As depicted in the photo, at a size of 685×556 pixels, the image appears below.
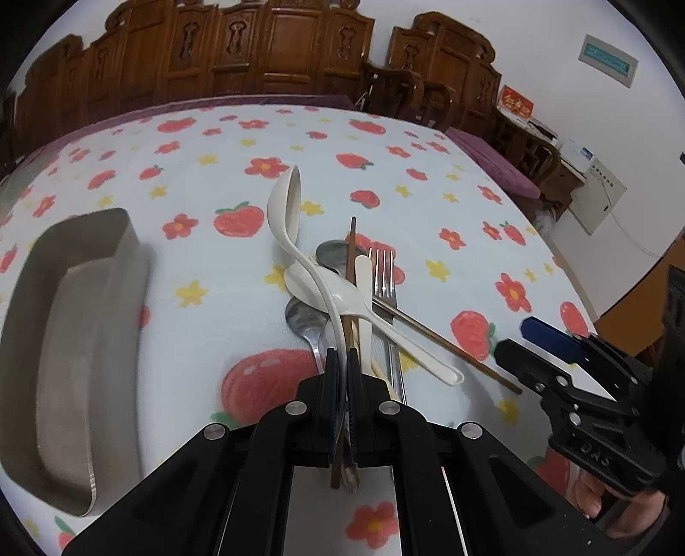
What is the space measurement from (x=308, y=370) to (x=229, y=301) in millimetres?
76

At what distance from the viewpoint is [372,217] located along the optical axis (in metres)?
0.273

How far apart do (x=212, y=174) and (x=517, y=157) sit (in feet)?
4.575

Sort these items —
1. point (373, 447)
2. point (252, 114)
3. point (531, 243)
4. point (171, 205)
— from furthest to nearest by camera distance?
point (252, 114) → point (531, 243) → point (171, 205) → point (373, 447)

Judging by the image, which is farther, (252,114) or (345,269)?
(252,114)

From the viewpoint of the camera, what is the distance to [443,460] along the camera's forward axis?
0.215 feet

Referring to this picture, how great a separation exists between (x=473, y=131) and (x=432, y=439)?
5.313ft

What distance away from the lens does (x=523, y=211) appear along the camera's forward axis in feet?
3.130

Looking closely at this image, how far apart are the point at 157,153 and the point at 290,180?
30.8 cm

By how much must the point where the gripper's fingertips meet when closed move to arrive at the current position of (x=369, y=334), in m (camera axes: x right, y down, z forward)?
(0.018, -0.006, 0.041)

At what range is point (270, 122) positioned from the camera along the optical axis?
39.0 cm

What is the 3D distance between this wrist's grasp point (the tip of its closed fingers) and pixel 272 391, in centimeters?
5.6

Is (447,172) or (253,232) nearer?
(253,232)

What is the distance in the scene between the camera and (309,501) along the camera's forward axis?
116 millimetres

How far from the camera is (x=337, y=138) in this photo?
1.278ft

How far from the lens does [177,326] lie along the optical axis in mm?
159

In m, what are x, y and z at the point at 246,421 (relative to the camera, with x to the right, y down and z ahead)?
(-0.057, 0.079, 0.137)

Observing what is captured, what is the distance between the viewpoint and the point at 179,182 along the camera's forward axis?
0.817 feet

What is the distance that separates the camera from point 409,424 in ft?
0.230

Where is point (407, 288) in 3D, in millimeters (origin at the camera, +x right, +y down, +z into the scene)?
(57, -2, 224)

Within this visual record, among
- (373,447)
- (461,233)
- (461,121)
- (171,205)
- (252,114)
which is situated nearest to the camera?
(373,447)

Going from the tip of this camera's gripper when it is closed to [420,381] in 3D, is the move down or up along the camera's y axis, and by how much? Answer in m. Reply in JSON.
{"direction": "down", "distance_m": 0.031}

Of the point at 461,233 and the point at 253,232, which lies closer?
the point at 253,232

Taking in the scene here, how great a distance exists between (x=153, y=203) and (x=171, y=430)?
9.13 inches

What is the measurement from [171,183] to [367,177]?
0.250 metres

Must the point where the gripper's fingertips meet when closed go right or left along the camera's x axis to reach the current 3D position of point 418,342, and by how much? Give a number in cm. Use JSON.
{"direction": "right", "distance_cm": 5.9}

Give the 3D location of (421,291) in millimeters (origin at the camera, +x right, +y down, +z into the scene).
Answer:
(70, 1, 227)
